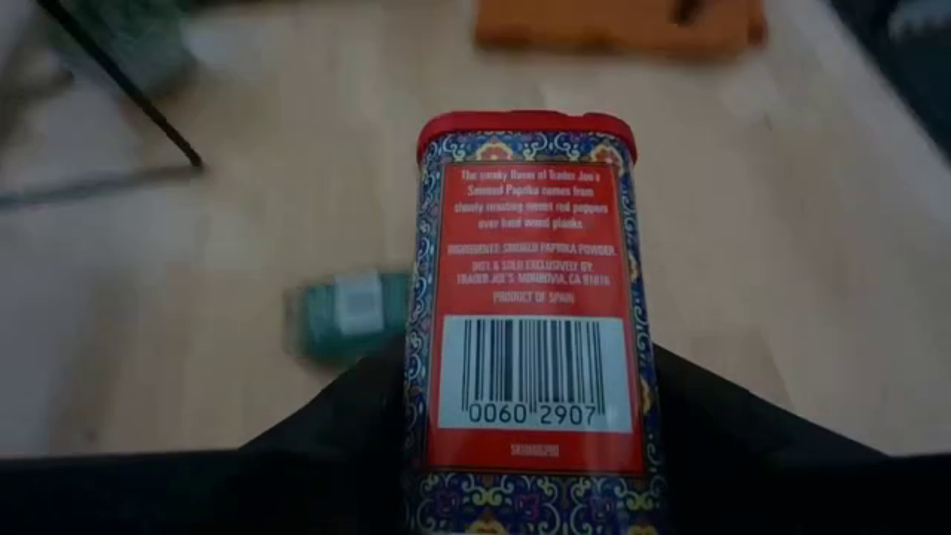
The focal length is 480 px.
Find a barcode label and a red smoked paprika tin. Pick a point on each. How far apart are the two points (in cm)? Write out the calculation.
Barcode label: at (532, 370), depth ≈ 7.7 cm
Red smoked paprika tin: at (537, 459), depth ≈ 7.2 cm
Difference in the image plane ≈ 1.2 cm
Depth difference = 7.7 − 7.2 = 0.5 cm
Distance = √(difference in the image plane² + depth difference²) = √(1.2² + 0.5²) = 1.3 cm
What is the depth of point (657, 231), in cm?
30.9
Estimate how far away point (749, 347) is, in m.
0.27
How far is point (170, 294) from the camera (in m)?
0.32
